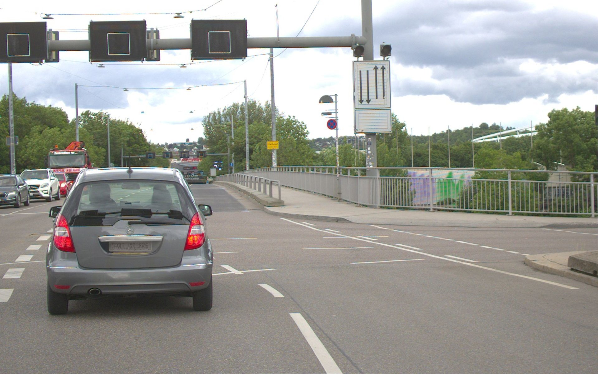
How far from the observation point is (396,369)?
325 inches

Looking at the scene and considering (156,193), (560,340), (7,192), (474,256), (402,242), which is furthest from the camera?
(7,192)

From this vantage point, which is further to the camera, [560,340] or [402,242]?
[402,242]

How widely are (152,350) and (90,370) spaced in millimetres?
982

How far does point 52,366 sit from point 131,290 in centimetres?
212

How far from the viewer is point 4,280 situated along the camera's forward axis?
15119 mm

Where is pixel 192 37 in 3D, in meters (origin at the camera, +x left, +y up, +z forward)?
(3.45, 4.74, 35.10)

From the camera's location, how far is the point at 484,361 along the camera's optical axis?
865 centimetres

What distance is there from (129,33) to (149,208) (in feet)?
80.9

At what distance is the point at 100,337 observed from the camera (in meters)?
9.90

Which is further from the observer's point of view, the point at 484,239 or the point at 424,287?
the point at 484,239

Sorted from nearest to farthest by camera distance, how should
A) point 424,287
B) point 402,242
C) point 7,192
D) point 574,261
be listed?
point 424,287, point 574,261, point 402,242, point 7,192

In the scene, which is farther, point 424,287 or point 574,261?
point 574,261

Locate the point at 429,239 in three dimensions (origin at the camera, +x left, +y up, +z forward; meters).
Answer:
(-2.92, -1.22, 23.41)

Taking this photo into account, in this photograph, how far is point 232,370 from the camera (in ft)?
27.0

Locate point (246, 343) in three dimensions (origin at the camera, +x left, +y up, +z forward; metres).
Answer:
(0.46, -1.43, 9.58)

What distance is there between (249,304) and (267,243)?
10095 millimetres

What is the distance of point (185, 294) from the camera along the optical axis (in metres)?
10.6

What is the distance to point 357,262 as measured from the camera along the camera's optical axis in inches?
694

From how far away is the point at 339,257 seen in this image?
61.2ft

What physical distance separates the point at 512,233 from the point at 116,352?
57.8 feet

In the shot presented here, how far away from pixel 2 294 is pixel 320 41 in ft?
76.6

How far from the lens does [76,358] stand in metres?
8.83
